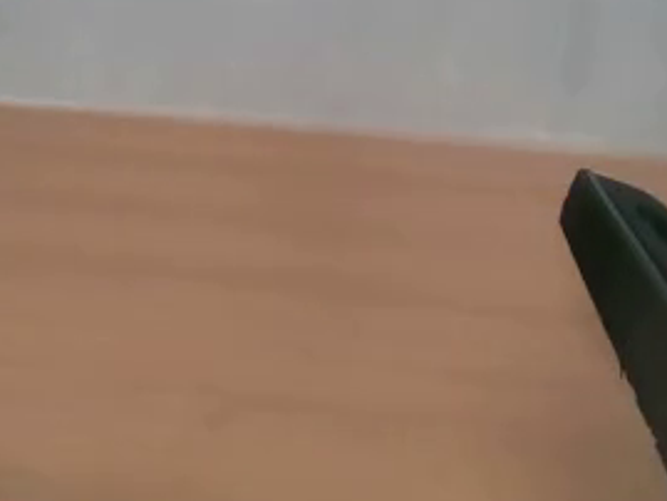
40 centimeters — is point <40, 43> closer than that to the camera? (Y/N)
N
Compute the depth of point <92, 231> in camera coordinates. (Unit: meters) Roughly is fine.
about 0.73 meters
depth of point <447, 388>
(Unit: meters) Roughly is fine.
about 0.60 meters
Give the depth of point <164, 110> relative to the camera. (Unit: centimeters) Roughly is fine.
about 98 centimeters
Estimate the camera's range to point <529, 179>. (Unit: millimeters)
about 917 millimeters
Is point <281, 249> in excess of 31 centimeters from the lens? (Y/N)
Y
